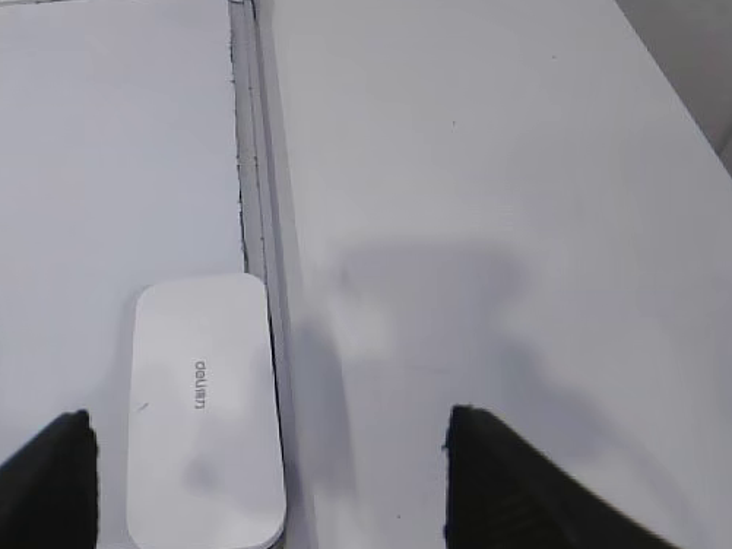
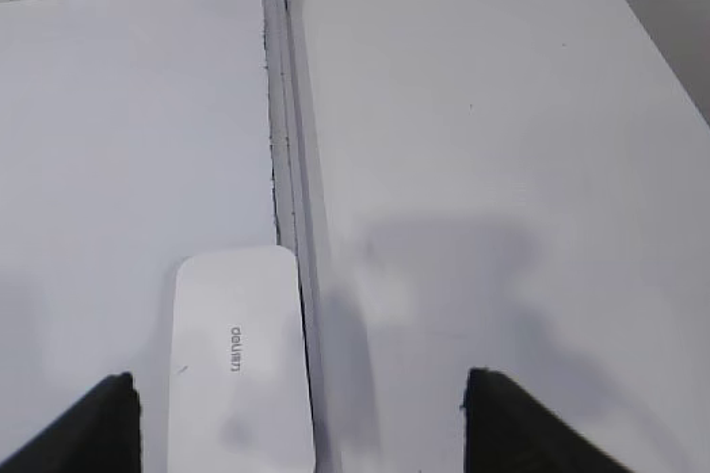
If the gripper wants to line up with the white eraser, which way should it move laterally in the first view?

left

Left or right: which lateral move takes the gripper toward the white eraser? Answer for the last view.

left

